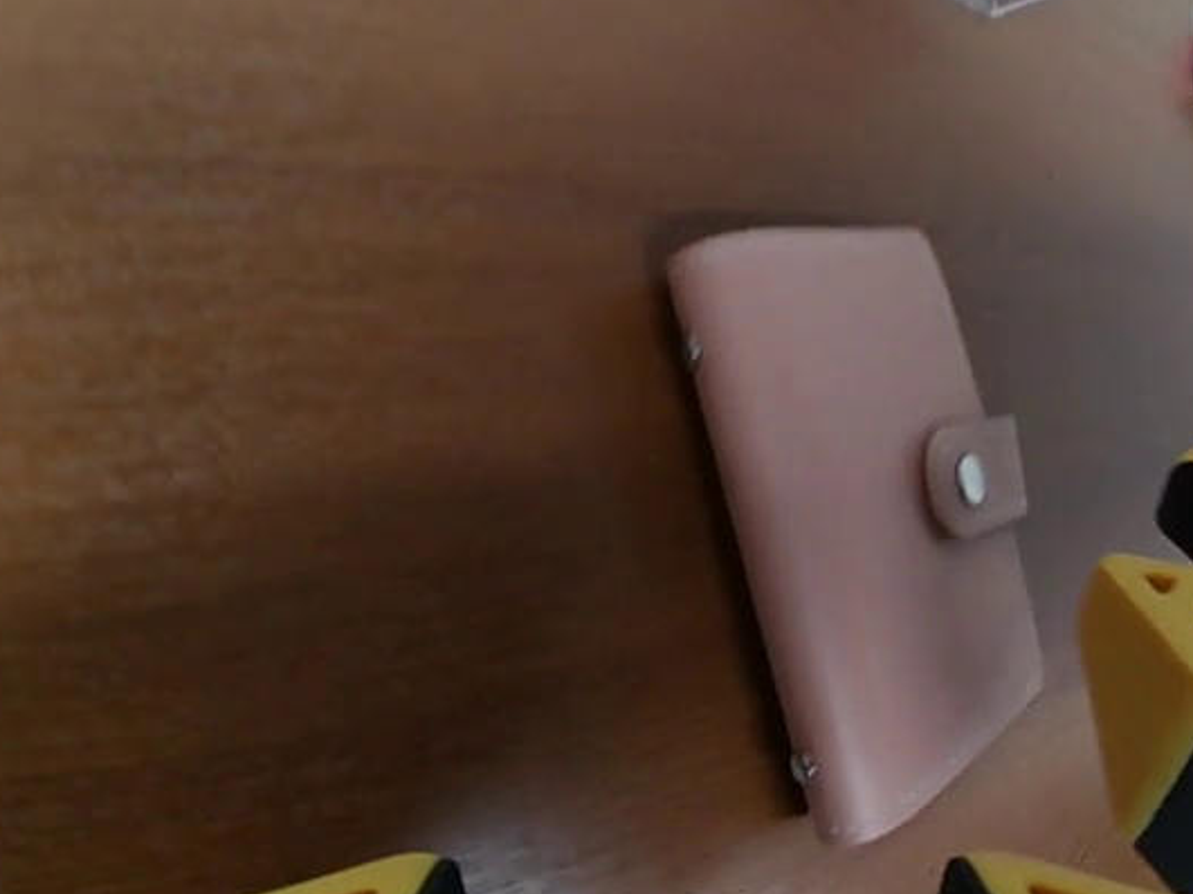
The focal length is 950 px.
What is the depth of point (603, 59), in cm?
16.5
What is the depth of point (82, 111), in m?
0.10
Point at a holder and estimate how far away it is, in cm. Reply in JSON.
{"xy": [848, 524], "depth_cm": 16.2}
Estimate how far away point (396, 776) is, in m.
0.12
